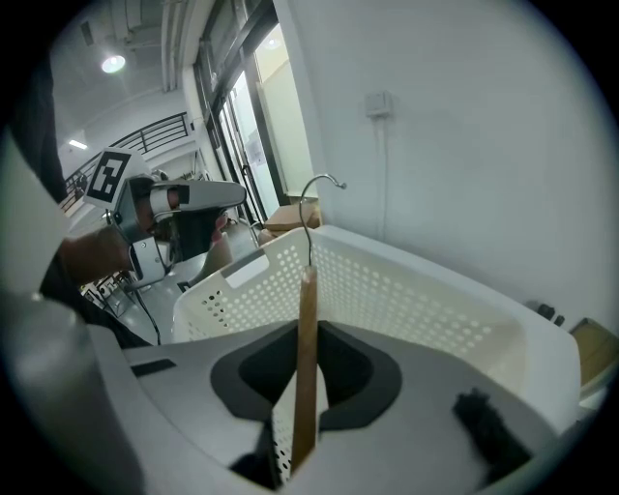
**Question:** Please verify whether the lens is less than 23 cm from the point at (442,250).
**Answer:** No

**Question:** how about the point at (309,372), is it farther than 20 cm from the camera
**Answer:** No

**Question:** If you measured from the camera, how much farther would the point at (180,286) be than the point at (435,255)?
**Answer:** by 31.2 cm

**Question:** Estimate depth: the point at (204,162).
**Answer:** The camera is 273.6 cm from the point at (204,162).

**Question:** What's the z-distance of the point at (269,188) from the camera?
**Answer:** 182.7 cm.

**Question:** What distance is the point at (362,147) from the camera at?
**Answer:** The camera is 49.0 cm from the point at (362,147).

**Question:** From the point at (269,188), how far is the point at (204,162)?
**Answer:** The distance is about 254.1 cm.

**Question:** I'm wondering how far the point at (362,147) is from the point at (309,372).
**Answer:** Straight line: 66.5 cm.

